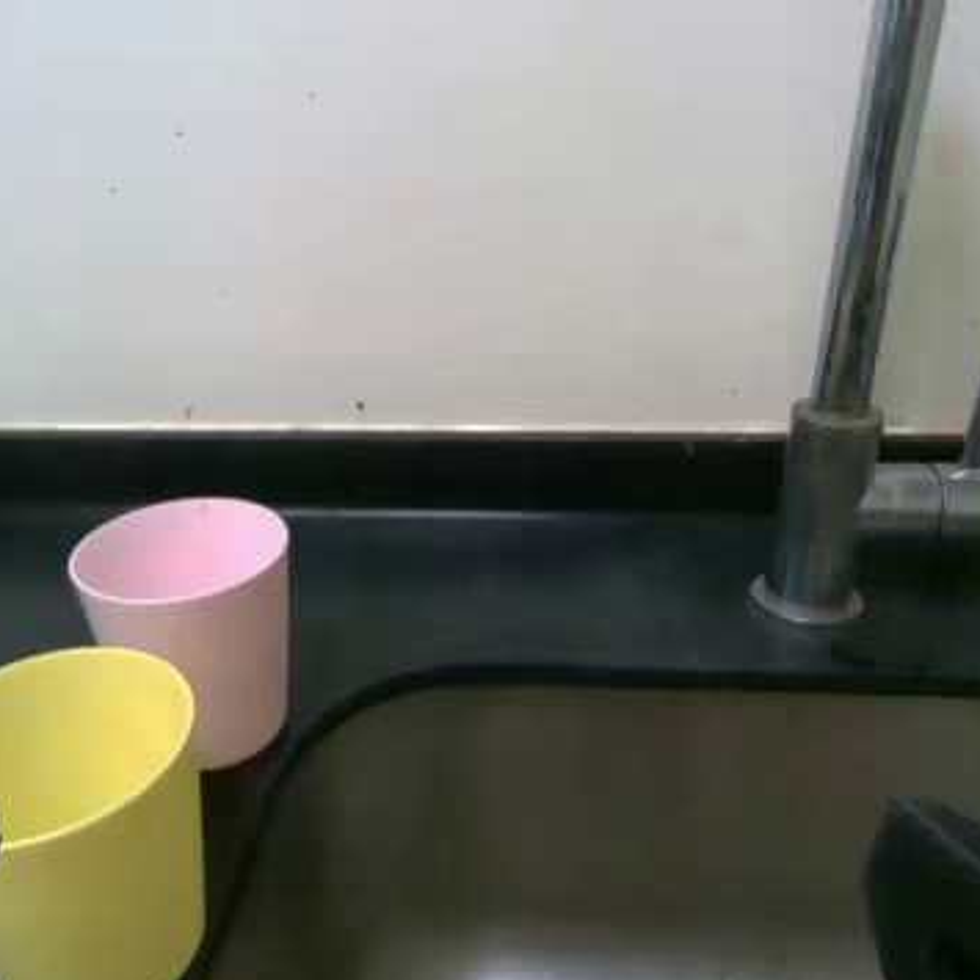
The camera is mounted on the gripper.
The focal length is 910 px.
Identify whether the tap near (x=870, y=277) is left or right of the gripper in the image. right
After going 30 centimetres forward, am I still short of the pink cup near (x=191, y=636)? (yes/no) No
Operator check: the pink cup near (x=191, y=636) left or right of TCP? left
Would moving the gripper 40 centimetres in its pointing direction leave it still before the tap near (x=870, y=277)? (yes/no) No
